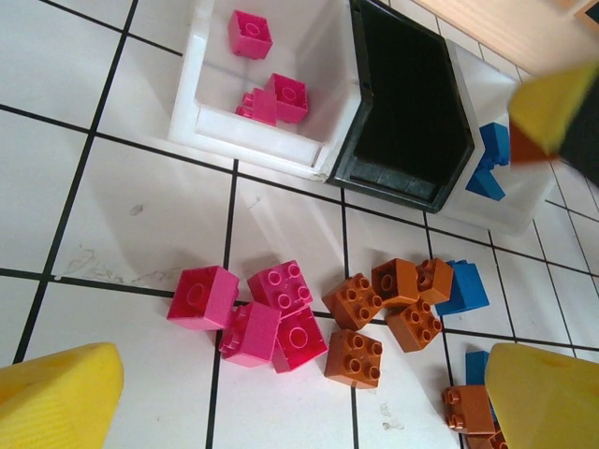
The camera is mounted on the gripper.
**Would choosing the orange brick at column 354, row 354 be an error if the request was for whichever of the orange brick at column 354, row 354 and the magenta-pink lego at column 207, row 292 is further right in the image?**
no

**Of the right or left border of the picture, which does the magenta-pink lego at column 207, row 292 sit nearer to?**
left

